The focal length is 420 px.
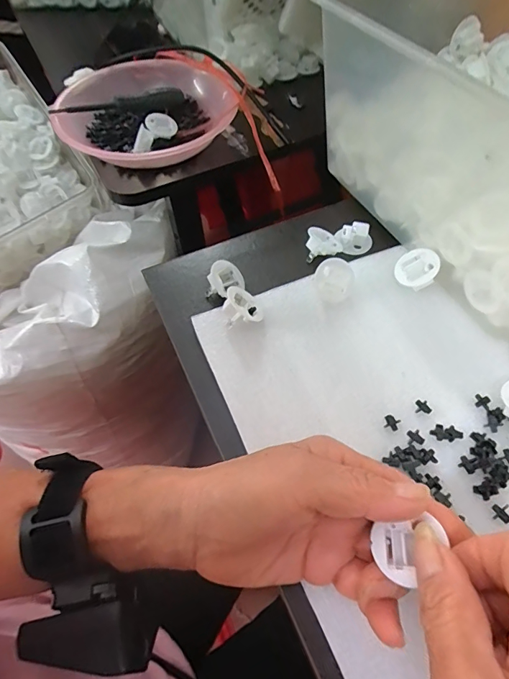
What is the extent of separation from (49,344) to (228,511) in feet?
1.262

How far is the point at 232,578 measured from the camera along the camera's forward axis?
208 mm

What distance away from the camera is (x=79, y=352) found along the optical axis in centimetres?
50.7

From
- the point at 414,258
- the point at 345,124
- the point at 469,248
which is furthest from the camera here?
the point at 345,124

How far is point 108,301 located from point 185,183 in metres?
0.163

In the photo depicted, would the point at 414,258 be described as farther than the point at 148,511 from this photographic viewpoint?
Yes

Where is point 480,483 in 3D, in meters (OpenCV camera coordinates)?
(0.133, 0.085, 0.246)

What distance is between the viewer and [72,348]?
501mm

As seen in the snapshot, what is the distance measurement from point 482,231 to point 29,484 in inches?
12.64

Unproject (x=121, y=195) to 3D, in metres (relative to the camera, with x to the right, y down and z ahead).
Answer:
(-0.137, -0.148, 0.430)

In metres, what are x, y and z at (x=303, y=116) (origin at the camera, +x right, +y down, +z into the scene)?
(0.060, -0.273, 0.513)

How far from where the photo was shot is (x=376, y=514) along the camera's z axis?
0.604ft

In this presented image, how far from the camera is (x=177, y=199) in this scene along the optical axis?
0.470 metres

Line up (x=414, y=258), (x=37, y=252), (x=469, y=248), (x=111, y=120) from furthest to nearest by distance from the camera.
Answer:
1. (x=37, y=252)
2. (x=111, y=120)
3. (x=414, y=258)
4. (x=469, y=248)

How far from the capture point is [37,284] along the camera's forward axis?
0.513m

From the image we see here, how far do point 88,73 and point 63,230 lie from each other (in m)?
0.200

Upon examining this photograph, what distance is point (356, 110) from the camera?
376mm

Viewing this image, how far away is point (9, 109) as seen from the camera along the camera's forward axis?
1.782 feet

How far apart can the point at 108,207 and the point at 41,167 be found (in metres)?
0.093

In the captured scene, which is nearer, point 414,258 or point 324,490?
point 324,490

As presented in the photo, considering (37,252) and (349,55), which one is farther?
(37,252)

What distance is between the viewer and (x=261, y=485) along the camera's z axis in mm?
189

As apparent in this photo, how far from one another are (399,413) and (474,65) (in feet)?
1.063
